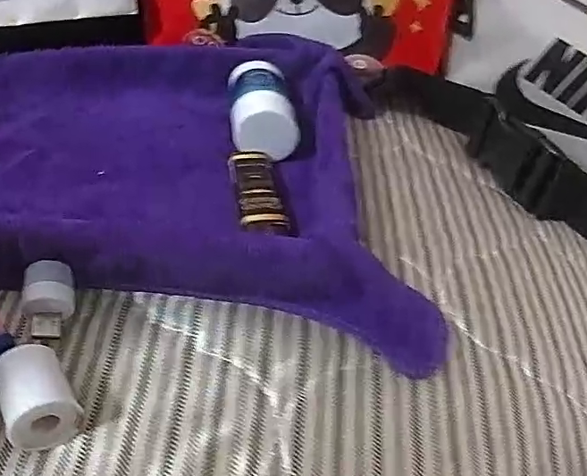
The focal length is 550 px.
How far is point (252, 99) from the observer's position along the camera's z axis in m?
0.32

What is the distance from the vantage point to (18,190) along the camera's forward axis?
0.29m

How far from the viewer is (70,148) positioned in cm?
32.7

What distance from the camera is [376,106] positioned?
39.7cm

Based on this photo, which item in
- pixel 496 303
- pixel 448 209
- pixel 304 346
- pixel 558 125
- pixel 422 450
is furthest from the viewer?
pixel 558 125

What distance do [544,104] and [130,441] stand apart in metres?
0.34

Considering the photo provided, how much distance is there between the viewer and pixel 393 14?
0.38 meters

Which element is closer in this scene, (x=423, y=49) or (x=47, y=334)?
(x=47, y=334)

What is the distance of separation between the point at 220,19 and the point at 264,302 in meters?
0.24

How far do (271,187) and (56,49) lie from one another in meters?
0.22

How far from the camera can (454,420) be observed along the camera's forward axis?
21.2 cm

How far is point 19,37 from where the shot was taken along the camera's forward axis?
0.39 meters

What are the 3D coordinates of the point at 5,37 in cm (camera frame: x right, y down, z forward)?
(-21.7, -17.6, 38.7)

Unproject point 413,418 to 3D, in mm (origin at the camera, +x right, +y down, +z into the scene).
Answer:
(50, 69, 210)

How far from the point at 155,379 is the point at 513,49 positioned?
32.4 cm

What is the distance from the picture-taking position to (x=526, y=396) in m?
0.23

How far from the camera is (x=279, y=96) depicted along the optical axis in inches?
12.61

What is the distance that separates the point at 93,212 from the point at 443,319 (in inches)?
7.18

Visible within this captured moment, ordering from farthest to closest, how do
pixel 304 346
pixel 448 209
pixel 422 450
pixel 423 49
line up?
pixel 423 49 → pixel 448 209 → pixel 304 346 → pixel 422 450

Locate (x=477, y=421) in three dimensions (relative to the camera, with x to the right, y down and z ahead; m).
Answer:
(0.080, 0.070, 0.212)

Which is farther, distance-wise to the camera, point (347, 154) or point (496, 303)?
point (347, 154)

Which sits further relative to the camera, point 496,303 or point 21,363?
point 496,303

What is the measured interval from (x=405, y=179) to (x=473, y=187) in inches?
1.84
